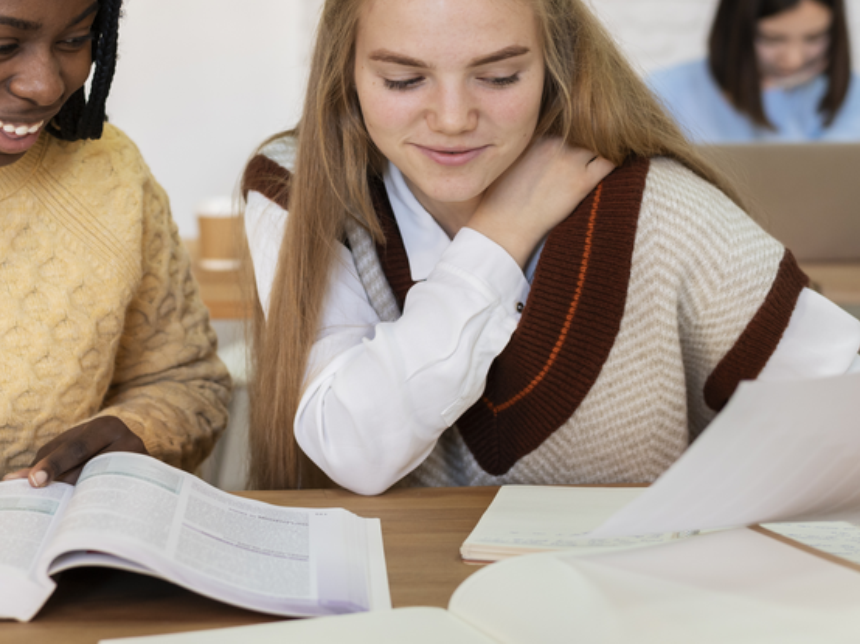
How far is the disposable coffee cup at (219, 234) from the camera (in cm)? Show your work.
Edges: (218, 196), (221, 270)
True size ≈ 13.5 cm
Size in pixels = sqrt((221 - 218)^2 + (270 - 196)^2) = 74 px
Focal length ≈ 1150 px
Distance = focal length * true size / size in pixels = 1150 * 13.5 / 74 = 209.8 cm
